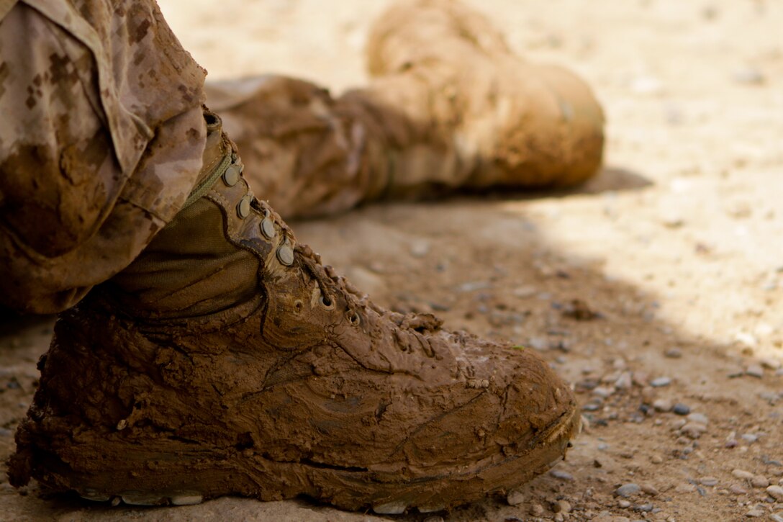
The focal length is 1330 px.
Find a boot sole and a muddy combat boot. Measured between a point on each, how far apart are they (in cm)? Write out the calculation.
Boot sole: pixel (304, 479), depth ≈ 72.7 cm
Muddy combat boot: pixel (275, 379), depth ≈ 71.5 cm
Offset in the image plane ≈ 5.7 cm
Depth offset = 72.7 − 71.5 = 1.2 cm
Straight-line distance = √(offset in the image plane² + depth offset²) = √(5.7² + 1.2²) = 5.8 cm
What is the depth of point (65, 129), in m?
0.599
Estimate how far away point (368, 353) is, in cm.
73.1
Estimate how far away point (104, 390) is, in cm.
69.6
